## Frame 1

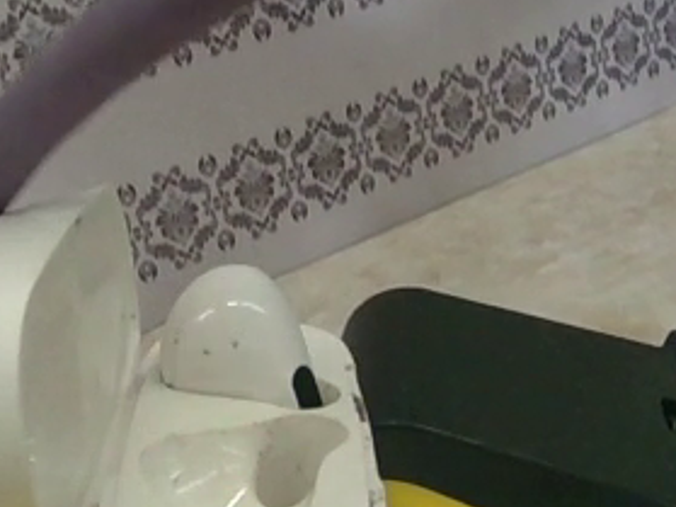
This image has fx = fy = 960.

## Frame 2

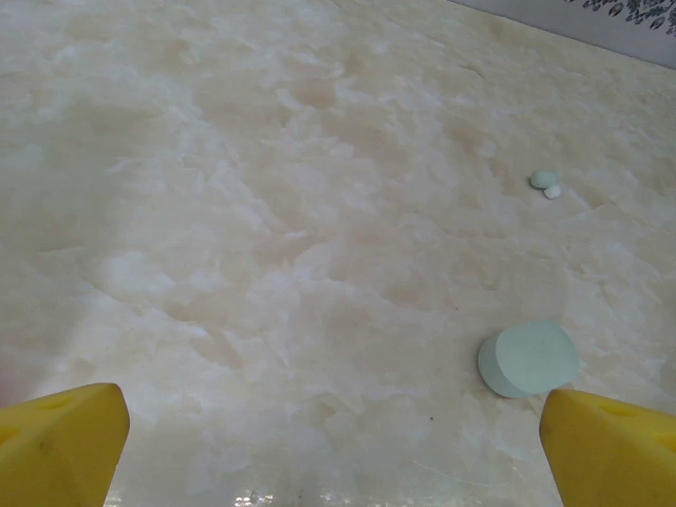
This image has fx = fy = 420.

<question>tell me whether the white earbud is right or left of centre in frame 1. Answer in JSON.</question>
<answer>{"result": "left"}</answer>
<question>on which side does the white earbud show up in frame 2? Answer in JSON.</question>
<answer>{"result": "right"}</answer>
